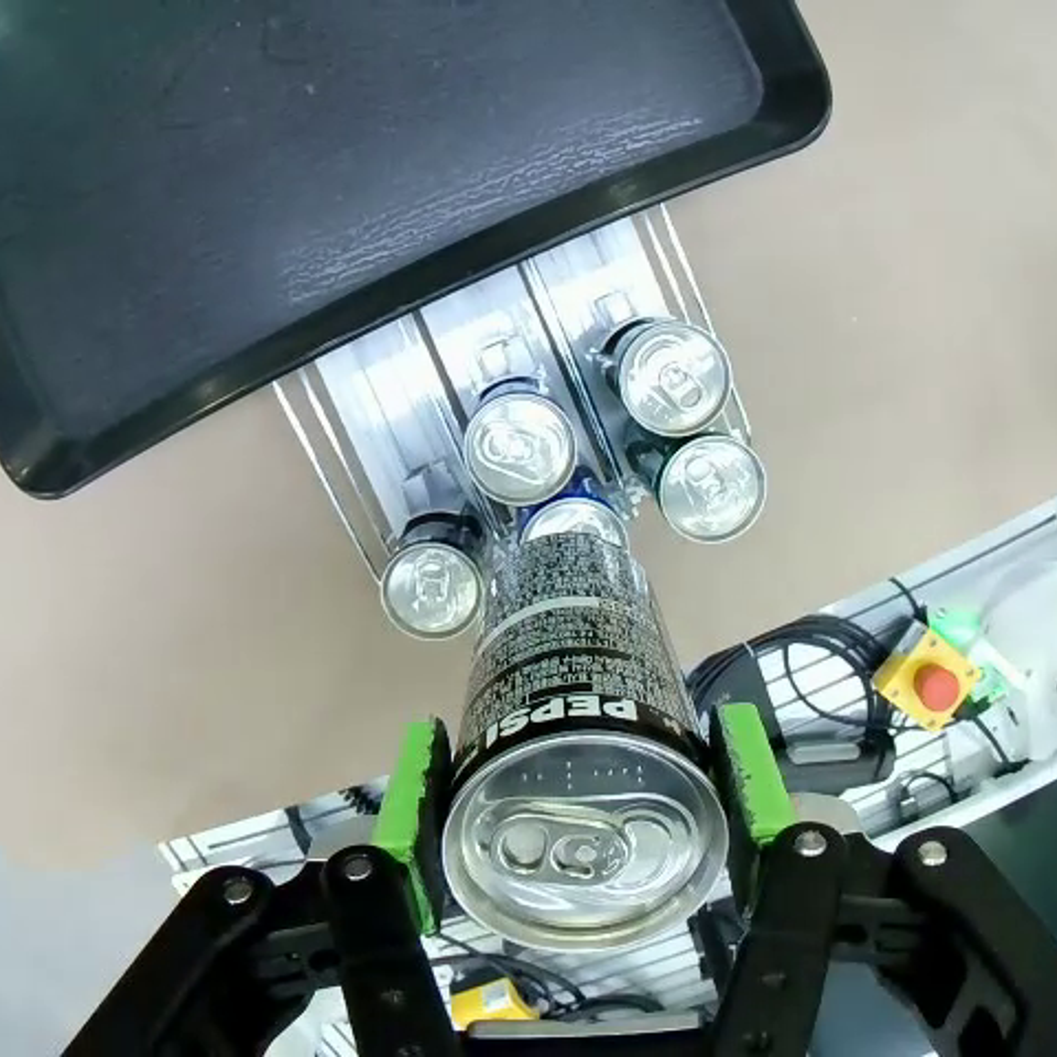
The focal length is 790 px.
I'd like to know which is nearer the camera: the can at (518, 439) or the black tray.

the can

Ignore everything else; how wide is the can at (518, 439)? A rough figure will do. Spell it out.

five centimetres

